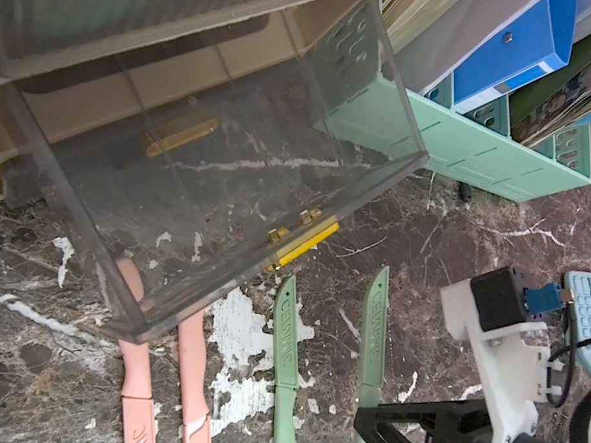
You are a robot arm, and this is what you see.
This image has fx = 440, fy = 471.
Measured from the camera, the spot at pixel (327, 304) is 38 cm away.
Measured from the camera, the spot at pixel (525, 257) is 55 cm away.
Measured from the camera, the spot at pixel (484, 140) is 41 cm away.
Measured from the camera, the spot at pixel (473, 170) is 47 cm away.
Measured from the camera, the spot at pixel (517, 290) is 23 cm away.
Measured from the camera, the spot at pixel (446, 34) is 33 cm away.
